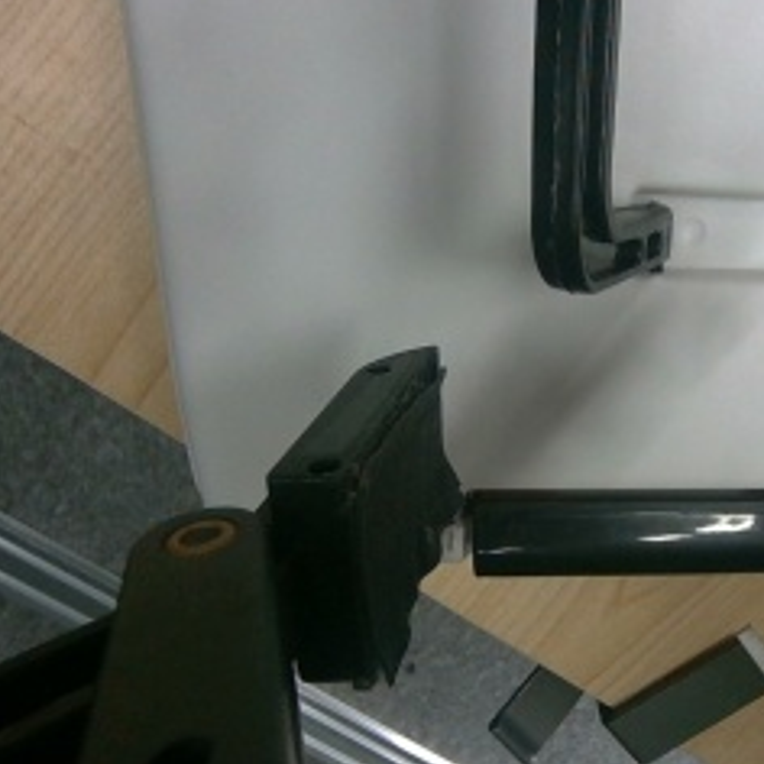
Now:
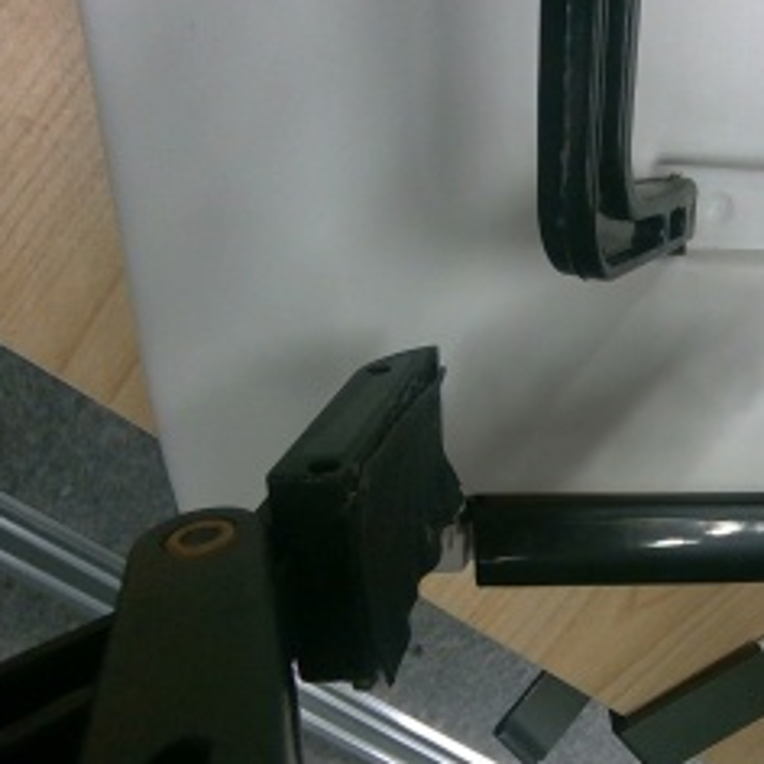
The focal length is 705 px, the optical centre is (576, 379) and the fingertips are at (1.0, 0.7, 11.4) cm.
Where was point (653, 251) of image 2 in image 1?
[632, 270]
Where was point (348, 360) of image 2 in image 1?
[349, 360]
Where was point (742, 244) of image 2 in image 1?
[714, 263]
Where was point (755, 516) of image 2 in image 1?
[733, 511]
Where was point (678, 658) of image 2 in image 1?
[662, 651]
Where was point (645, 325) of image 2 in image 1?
[628, 334]
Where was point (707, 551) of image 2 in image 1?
[691, 545]
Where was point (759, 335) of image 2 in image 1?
[731, 344]
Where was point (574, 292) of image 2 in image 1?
[563, 305]
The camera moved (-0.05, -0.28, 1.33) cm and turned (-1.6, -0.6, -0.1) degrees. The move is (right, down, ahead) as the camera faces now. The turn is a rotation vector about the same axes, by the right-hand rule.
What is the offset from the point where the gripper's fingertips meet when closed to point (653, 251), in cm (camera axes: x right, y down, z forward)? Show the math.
In image 1: (632, 270)
Lens distortion: small
Without the rotation = (632, 270) rotated by (1.6, 0.6, 0.1) degrees = (640, 250)
Parallax in x = 640 − 653 = -13 px
Pixels from centre = 640 − 576 = 64 px
Depth = (focal length × move right − pixels from centre × move ahead) / parallax = (705 × (-0.05) − 64 × 1.33) / (-13) = (-35.25 − 85.12) / (-13) = -120.37 / (-13) = 9.3 cm
Right of the camera = (x − centre x) × depth / focal length = (653 − 576) × 9.3 / 705 = 1.0 cm
Down from the camera = (y − centre y) × depth / focal length = (251 − 379) × 9.3 / 705 = -1.7 cm
From the fingertips = (right, down, depth) − fingertips = (1.0, -1.7, 9.3) − (1.0, 0.7, 11.4) = (0.0, -2.4, -2.1) cm
Between the fingers? no
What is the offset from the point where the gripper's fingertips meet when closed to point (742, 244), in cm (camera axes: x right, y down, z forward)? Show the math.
In image 1: (714, 263)
Lens distortion: small
Without the rotation = (714, 263) rotated by (1.6, 0.6, 0.1) degrees = (723, 243)
Parallax in x = 723 − 742 = -19 px
Pixels from centre = 723 − 576 = 147 px
Depth = (focal length × move right − pixels from centre × move ahead) / parallax = (705 × (-0.05) − 147 × 1.33) / (-19) = (-35.25 − 195.51) / (-19) = -230.76 / (-19) = 12.1 cm
Right of the camera = (x − centre x) × depth / focal length = (742 − 576) × 12.1 / 705 = 2.8 cm
Down from the camera = (y − centre y) × depth / focal length = (244 − 379) × 12.1 / 705 = -2.3 cm
From the fingertips = (right, down, depth) − fingertips = (2.8, -2.3, 12.1) − (1.0, 0.7, 11.4) = (1.8, -3.0, 0.7) cm
Between the fingers? no
